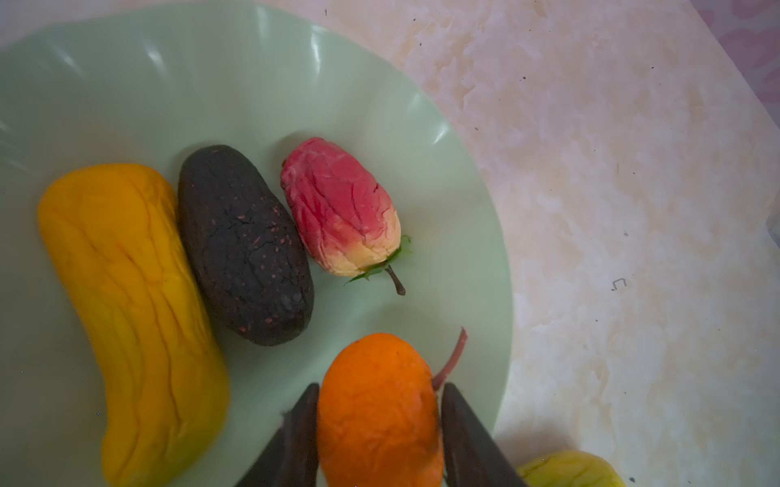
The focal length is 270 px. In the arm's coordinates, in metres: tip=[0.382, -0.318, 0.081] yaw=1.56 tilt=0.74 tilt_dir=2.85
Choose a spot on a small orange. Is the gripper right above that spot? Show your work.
Small orange: pixel (380, 447)
Going straight down, the gripper lands at: (379, 400)
Error right in the picture: about -0.005 m
Error up in the picture: about -0.005 m
Picture right, in the arm's axes = (cos(yaw), sin(yaw)) = (cos(1.56), sin(1.56)) = (0.011, 1.000)
Picture up, in the arm's axes = (-sin(yaw), cos(yaw)) = (-1.000, 0.011)
Move = error right * picture right + error up * picture up = -0.005 * (0.011, 1.000) + (-0.005) * (-1.000, 0.011) = (0.005, -0.005) m
Target = tip + move = (0.382, -0.318) + (0.005, -0.005) = (0.387, -0.323) m
Distance to move = sqrt(0.005^2 + (-0.005)^2) = 0.007 m
Lined up (within 0.02 m)? 0.007 < 0.02, so yes
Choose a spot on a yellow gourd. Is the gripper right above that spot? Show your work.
Yellow gourd: pixel (107, 210)
Going straight down, the gripper lands at: (379, 400)
Error right in the picture: about -0.101 m
Error up in the picture: about 0.064 m
Picture right, in the arm's axes = (cos(yaw), sin(yaw)) = (cos(1.56), sin(1.56)) = (0.011, 1.000)
Picture up, in the arm's axes = (-sin(yaw), cos(yaw)) = (-1.000, 0.011)
Move = error right * picture right + error up * picture up = -0.101 * (0.011, 1.000) + 0.064 * (-1.000, 0.011) = (-0.065, -0.100) m
Target = tip + move = (0.382, -0.318) + (-0.065, -0.100) = (0.317, -0.418) m
Distance to move = sqrt((-0.065)^2 + (-0.100)^2) = 0.119 m
Lined up (within 0.02 m)? 0.119 >= 0.02, so no
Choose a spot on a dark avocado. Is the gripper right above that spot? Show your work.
Dark avocado: pixel (245, 251)
Going straight down, the gripper lands at: (379, 400)
Error right in the picture: about -0.052 m
Error up in the picture: about 0.051 m
Picture right, in the arm's axes = (cos(yaw), sin(yaw)) = (cos(1.56), sin(1.56)) = (0.011, 1.000)
Picture up, in the arm's axes = (-sin(yaw), cos(yaw)) = (-1.000, 0.011)
Move = error right * picture right + error up * picture up = -0.052 * (0.011, 1.000) + 0.051 * (-1.000, 0.011) = (-0.052, -0.051) m
Target = tip + move = (0.382, -0.318) + (-0.052, -0.051) = (0.330, -0.369) m
Distance to move = sqrt((-0.052)^2 + (-0.051)^2) = 0.073 m
Lined up (within 0.02 m)? 0.073 >= 0.02, so no
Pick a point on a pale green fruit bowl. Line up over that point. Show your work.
Pale green fruit bowl: pixel (142, 85)
Going straight down, the gripper lands at: (379, 400)
Error right in the picture: about -0.100 m
Error up in the picture: about 0.119 m
Picture right, in the arm's axes = (cos(yaw), sin(yaw)) = (cos(1.56), sin(1.56)) = (0.011, 1.000)
Picture up, in the arm's axes = (-sin(yaw), cos(yaw)) = (-1.000, 0.011)
Move = error right * picture right + error up * picture up = -0.100 * (0.011, 1.000) + 0.119 * (-1.000, 0.011) = (-0.120, -0.099) m
Target = tip + move = (0.382, -0.318) + (-0.120, -0.099) = (0.262, -0.417) m
Distance to move = sqrt((-0.120)^2 + (-0.099)^2) = 0.156 m
Lined up already (within 0.02 m)? 0.156 >= 0.02, so no
